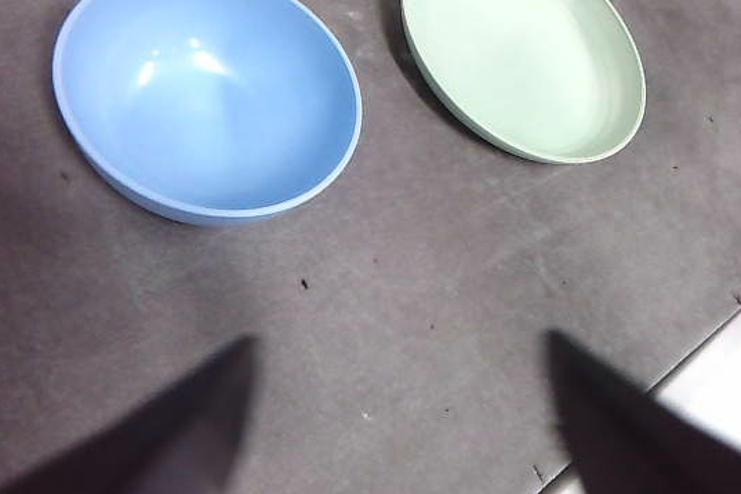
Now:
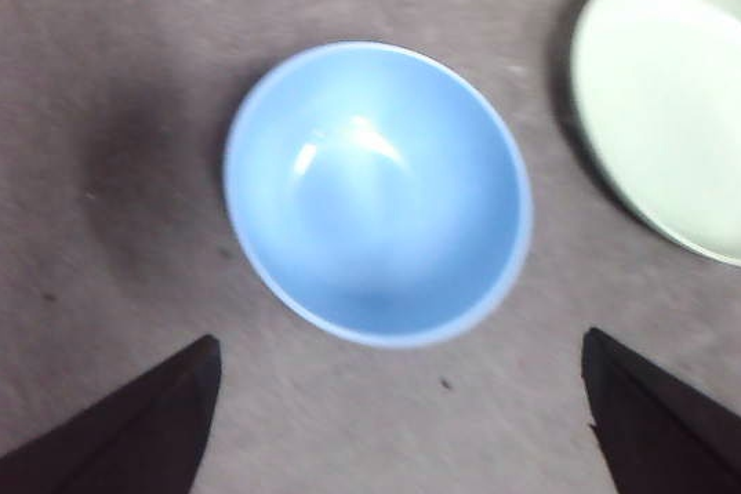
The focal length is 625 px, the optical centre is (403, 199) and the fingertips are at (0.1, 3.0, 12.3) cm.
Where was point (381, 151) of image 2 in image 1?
[220, 71]
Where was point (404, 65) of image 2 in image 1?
out of view
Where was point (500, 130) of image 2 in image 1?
[333, 42]
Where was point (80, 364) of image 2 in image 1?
out of view
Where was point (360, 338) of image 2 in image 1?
[202, 213]
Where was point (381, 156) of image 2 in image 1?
[220, 75]
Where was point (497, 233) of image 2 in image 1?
[335, 131]
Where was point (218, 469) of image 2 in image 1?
[67, 373]
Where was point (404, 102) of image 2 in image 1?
[240, 23]
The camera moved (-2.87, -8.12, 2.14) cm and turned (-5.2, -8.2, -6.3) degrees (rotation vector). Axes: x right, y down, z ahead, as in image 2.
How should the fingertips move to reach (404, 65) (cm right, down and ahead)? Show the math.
Same point in image 1: out of view, so can't triangulate
Depth ≈ 30.8 cm
Right of the camera = (x - centre x) × depth / focal length = (404 - 403) × 30.8 / 625 = 0.0 cm
Down from the camera = (y - centre y) × depth / focal length = (65 - 199) × 30.8 / 625 = -6.6 cm
From the fingertips = (right, down, depth) - fingertips = (0.0, -6.6, 30.8) - (0.1, 3.0, 12.3) = (-0.1, -9.6, 18.5) cm
Between the fingers? no
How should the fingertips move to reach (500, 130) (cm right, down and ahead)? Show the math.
Same point in image 1: (333, 42)
Lens distortion: small
Without the rotation = (333, 42) rotated by (5.2, 8.2, 6.3) degrees = (443, -21)
Disparity in y = -21 - 130 = -151 px
Pixels from centre = -21 - 199 = -220 px
Depth = (focal length × move down - pixels from centre × move ahead) / disparity = (625 × (-8.12) - (-220) × 2.14) / (-151) = (-5075 - (-470.8)) / (-151) = -4604.2 / (-151) = 30.5 cm
Right of the camera = (x - centre x) × depth / focal length = (500 - 403) × 30.5 / 625 = 4.7 cm
Down from the camera = (y - centre y) × depth / focal length = (130 - 199) × 30.5 / 625 = -3.4 cm
From the fingertips = (right, down, depth) - fingertips = (4.7, -3.4, 30.5) - (0.1, 3.0, 12.3) = (4.6, -6.4, 18.2) cm
Between the fingers? no
